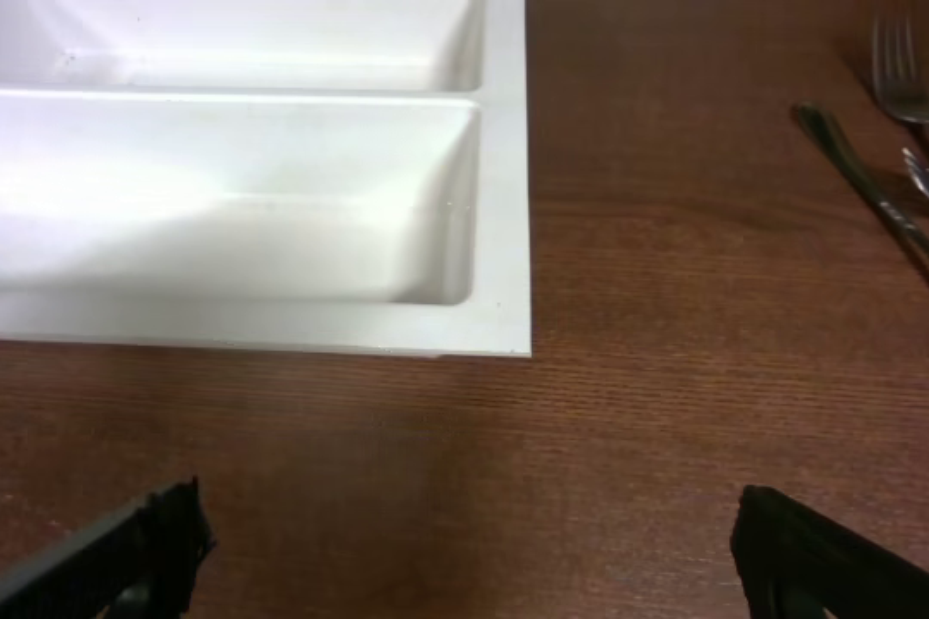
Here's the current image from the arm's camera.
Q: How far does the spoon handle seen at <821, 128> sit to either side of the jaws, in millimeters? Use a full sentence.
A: The TCP must translate sideways to align with the spoon handle seen at <821, 128>, by 180 millimetres right.
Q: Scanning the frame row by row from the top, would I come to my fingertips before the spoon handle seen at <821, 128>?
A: No.
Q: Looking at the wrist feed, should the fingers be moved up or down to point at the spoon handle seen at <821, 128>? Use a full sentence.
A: To line up on the spoon handle seen at <821, 128>, the camera view shows the gripper should go up.
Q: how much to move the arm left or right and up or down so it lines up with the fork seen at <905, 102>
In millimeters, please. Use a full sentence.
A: Lining the jaws up with the fork seen at <905, 102> requires a translation of 230 millimetres right and 49 millimetres up.
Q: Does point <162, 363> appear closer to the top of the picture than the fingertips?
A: Yes.
